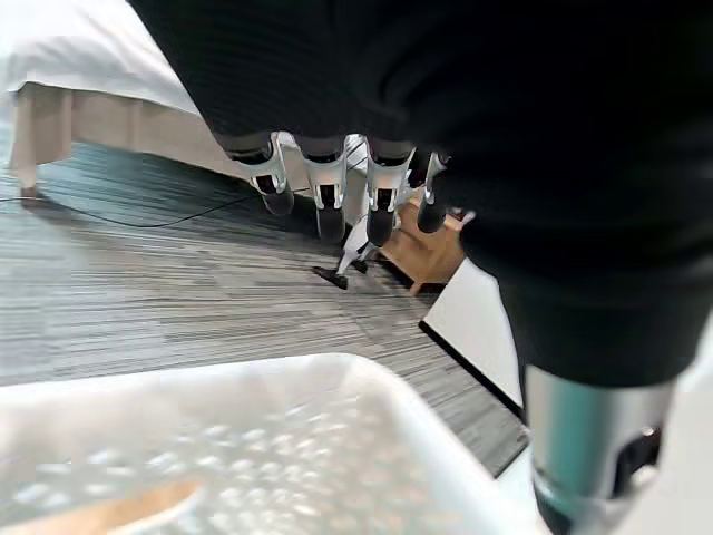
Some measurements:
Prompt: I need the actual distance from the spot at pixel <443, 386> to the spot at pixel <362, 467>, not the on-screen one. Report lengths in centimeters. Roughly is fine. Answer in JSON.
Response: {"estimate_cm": 94}

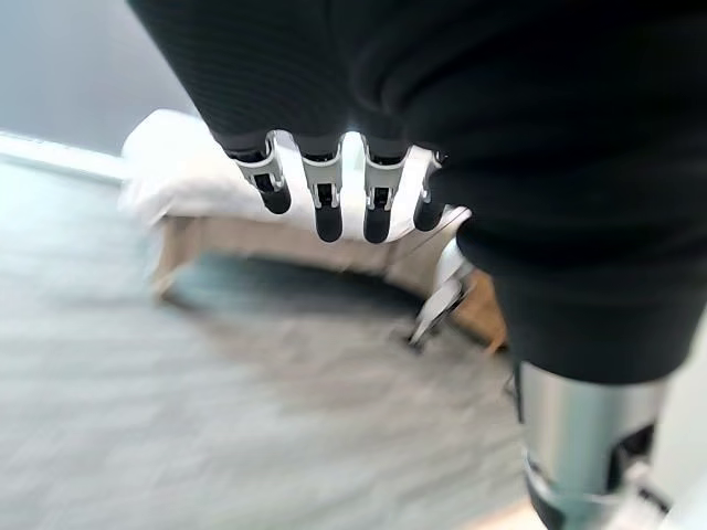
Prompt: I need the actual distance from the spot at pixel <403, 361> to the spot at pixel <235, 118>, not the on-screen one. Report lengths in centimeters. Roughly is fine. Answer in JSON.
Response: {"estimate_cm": 115}

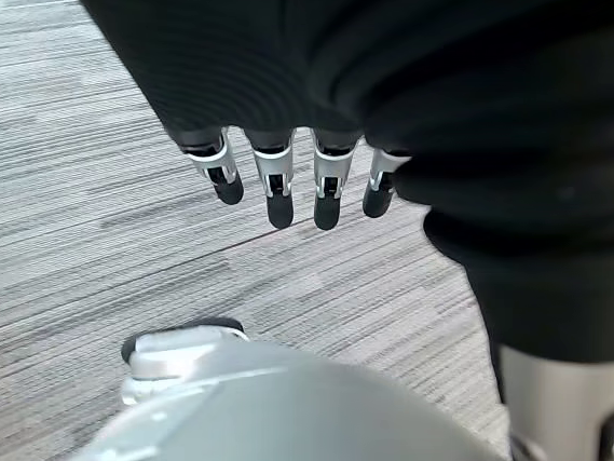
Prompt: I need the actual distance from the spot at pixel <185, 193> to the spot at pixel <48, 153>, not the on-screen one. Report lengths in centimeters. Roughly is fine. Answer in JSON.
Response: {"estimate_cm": 21}

